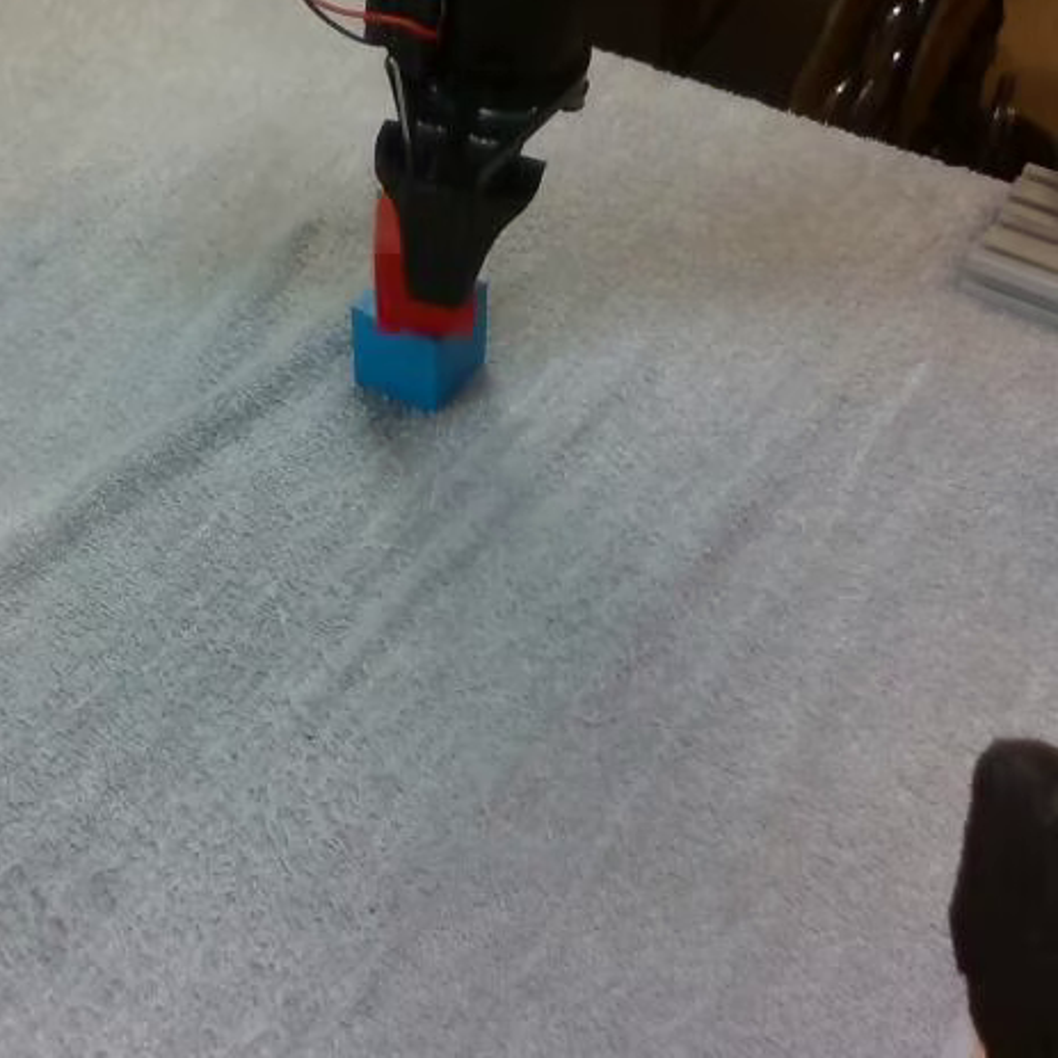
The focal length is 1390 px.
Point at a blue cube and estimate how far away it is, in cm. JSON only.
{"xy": [414, 371], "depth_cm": 54.1}
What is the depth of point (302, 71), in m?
0.72
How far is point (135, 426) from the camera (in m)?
0.55
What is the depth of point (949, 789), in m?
0.43
